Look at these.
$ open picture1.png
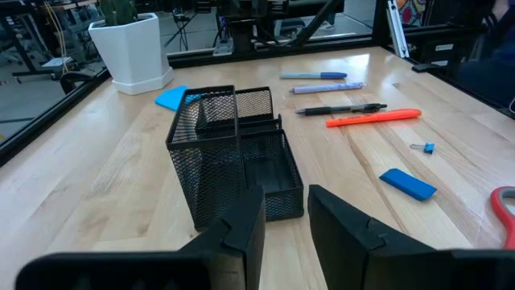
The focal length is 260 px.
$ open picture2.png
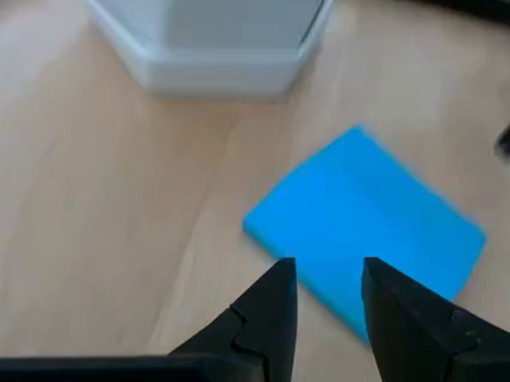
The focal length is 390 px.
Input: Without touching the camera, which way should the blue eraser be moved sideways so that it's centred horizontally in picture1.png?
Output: left
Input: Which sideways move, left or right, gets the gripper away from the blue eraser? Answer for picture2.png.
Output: left
